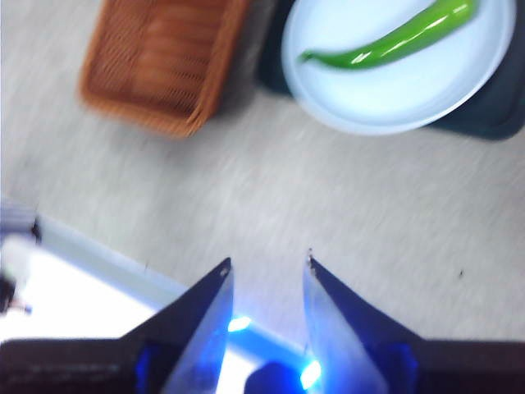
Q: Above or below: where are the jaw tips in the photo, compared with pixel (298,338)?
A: above
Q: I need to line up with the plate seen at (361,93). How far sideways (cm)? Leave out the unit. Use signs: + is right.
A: +9.4
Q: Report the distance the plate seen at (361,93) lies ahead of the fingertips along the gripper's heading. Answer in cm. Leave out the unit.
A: 27.1
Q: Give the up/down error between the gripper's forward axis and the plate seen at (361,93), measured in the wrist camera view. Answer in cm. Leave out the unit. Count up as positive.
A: +3.3
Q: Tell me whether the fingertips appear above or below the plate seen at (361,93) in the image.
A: below
